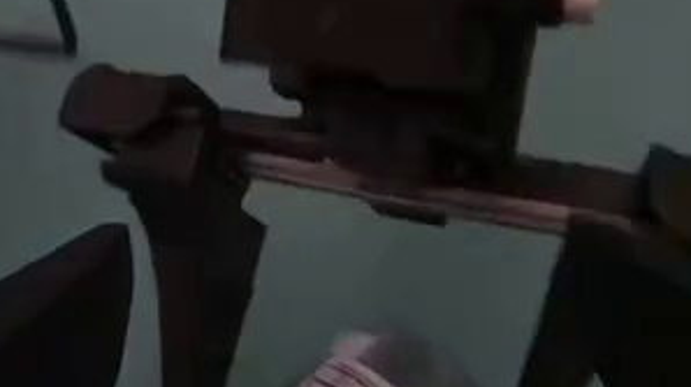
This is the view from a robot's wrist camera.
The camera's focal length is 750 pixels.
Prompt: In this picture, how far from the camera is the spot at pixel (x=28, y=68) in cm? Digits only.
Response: 35.9

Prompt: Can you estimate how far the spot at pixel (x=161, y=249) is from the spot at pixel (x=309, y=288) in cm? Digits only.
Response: 10.0

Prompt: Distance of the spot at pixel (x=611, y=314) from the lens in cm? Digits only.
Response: 10.0

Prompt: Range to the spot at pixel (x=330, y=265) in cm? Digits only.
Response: 28.9

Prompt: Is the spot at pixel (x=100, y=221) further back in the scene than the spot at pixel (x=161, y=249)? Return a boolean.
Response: true

